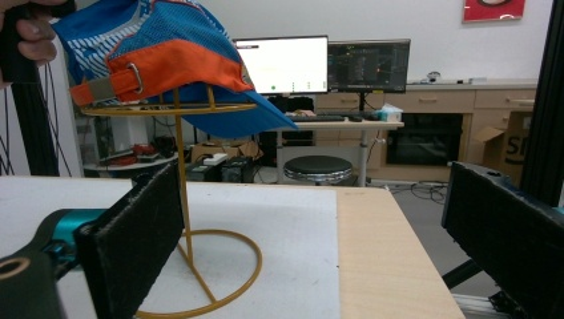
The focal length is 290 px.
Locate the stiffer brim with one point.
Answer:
(229,117)

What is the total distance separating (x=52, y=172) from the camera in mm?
1415

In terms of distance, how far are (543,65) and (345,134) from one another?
1712 millimetres

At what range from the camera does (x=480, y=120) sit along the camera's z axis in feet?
7.69

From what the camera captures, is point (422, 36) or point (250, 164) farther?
point (422, 36)

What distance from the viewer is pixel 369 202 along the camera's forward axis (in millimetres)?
539

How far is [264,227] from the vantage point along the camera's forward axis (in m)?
0.41

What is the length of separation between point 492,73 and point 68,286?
346.0 centimetres

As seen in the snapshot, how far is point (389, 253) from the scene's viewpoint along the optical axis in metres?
0.38

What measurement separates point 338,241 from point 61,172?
2.02 metres

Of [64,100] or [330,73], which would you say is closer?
[330,73]

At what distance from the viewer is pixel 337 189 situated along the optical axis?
23.85 inches

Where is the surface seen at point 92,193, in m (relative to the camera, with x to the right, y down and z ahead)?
(-0.370, 0.067, 0.560)

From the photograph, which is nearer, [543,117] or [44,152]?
[543,117]

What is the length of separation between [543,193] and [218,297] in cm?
111.1

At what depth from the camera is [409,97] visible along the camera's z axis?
2.45 metres

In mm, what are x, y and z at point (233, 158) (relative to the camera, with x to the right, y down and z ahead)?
(-354, -1, 2118)

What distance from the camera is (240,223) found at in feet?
1.39
